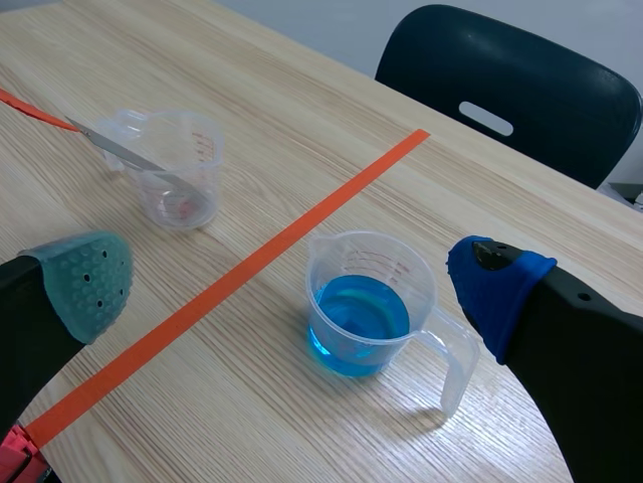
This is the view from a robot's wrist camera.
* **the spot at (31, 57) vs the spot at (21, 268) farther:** The spot at (31, 57).
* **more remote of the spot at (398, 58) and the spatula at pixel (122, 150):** The spot at (398, 58).
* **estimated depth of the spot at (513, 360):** 9 cm.
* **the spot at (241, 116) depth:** 53 cm.
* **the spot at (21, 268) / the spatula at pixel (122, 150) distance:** 28 cm.
